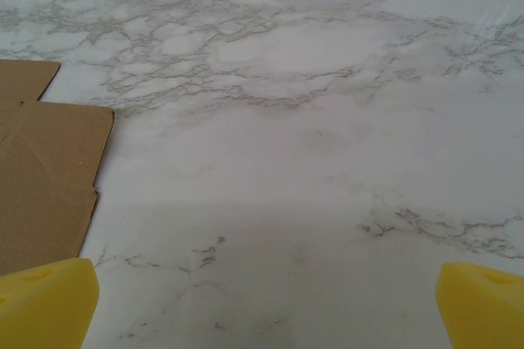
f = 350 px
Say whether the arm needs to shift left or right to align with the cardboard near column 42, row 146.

left

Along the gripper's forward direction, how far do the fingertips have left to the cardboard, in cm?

roughly 10.4 cm

